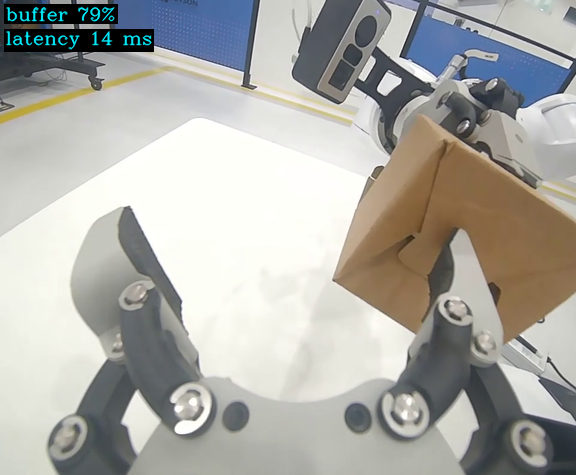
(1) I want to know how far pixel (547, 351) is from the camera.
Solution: 121.5 centimeters
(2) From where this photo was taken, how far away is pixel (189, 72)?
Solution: 289.1 centimeters
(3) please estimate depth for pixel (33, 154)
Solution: 139.6 centimeters
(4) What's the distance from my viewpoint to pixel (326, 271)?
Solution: 43.4 centimeters
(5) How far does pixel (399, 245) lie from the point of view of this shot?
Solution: 12.4 centimeters
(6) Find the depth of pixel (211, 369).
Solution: 29.3 centimeters
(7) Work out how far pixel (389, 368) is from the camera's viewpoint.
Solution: 34.4 centimeters
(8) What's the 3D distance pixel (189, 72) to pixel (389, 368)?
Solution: 337.6 centimeters
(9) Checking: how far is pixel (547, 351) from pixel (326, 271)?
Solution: 143.2 centimeters
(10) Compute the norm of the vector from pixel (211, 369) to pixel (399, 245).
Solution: 24.5 centimeters
